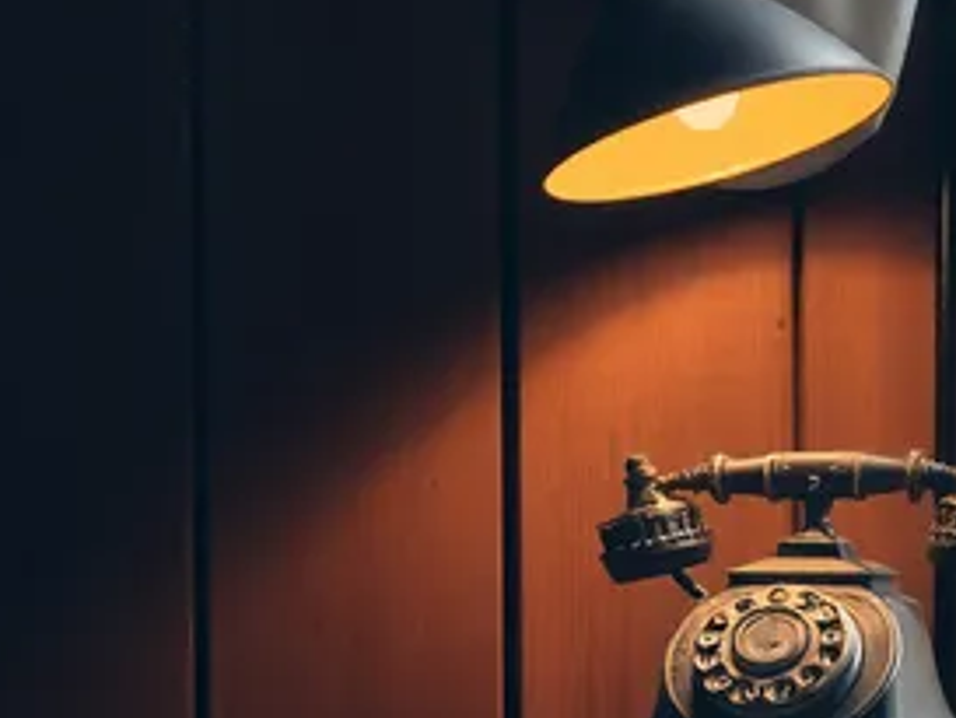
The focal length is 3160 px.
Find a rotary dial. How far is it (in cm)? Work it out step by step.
Position in the image: (772, 653)
Endpoints: (691, 663), (859, 642)
Apparent size = √((859 − 691)² + (663 − 642)²) = 169 px
Real size ≈ 7.9 cm
Distance from the camera = focal length × real size / apparent size = 3160 × 7.9 / 169 = 147.7 cm
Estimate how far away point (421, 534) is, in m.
1.734
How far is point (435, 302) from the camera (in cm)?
173.0
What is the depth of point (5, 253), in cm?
172.9
